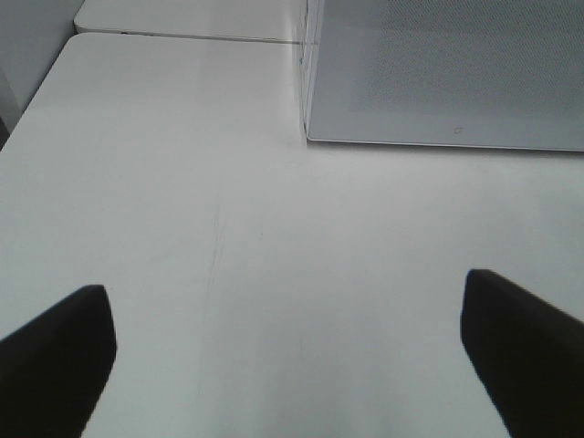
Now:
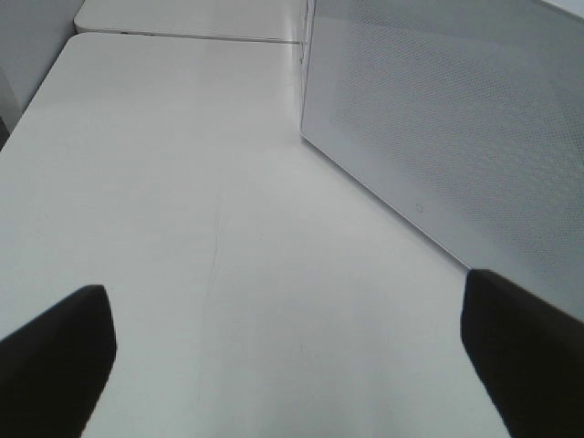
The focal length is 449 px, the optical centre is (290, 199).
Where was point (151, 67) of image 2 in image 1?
[150, 67]
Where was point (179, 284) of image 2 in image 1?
[180, 284]
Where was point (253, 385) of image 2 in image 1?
[254, 385]
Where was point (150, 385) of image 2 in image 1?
[151, 385]
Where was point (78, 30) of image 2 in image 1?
[78, 30]
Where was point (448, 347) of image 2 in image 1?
[448, 346]
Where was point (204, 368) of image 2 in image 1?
[206, 367]
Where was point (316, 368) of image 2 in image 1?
[317, 367]
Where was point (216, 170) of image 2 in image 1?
[216, 170]
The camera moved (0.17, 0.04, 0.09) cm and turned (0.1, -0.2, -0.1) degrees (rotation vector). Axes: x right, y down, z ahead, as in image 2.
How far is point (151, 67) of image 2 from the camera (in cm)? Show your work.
Match in image 1: (150, 67)
Lens distortion: small
With the camera's turn undone = (150, 67) rotated by (-0.1, 0.2, 0.1) degrees = (152, 68)
Disparity in x = 152 - 151 = 1 px, too small to triangulate
Depth by eye: about 63.1 cm
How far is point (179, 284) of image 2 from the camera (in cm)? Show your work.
Match in image 1: (180, 284)
Lens distortion: small
With the camera's turn undone = (180, 284) rotated by (-0.1, 0.2, 0.1) degrees = (181, 285)
Disparity in x = 181 - 179 = 2 px, too small to triangulate
Depth by eye: about 39.9 cm
